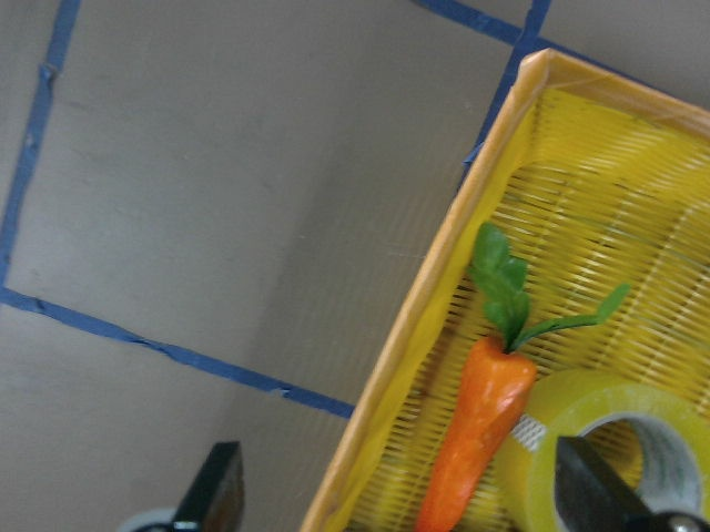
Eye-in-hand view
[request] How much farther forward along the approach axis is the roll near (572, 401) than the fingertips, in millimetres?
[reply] 105 millimetres
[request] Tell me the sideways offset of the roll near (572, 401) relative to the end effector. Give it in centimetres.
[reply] Right: 10.0 centimetres
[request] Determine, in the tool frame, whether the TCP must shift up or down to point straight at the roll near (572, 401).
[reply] Down
